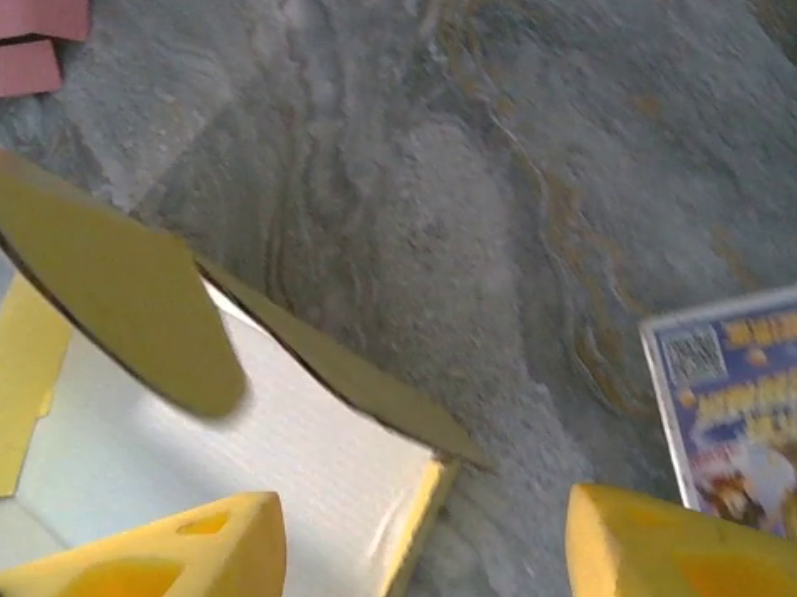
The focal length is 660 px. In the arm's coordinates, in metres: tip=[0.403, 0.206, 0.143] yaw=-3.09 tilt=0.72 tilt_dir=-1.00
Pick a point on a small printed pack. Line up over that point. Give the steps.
Small printed pack: at (794, 405)
Spot straight below the gripper: (582, 442)
Error right in the image ≈ 0.059 m
Error up in the image ≈ 0.012 m
Image right, in the arm's axes = (cos(yaw), sin(yaw)) = (cos(-3.09), sin(-3.09)) = (-0.999, -0.052)
Image up, in the arm's axes = (-sin(yaw), cos(yaw)) = (0.052, -0.999)
Move = error right · image right + error up · image up = 0.059 · (-0.999, -0.052) + 0.012 · (0.052, -0.999) = (-0.058, -0.015) m
New position = tip + move = (0.403, 0.206) + (-0.058, -0.015) = (0.345, 0.191) m
Length of the move = √((-0.058)² + (-0.015)²) = 0.060 m
Already lined up (within 0.02 m)? 0.060 ≥ 0.02, so no
